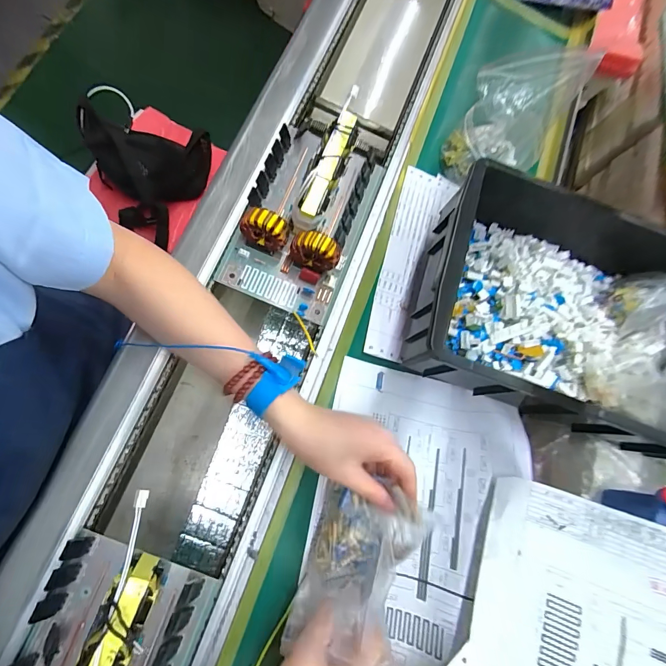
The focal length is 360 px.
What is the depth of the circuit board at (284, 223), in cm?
39.0
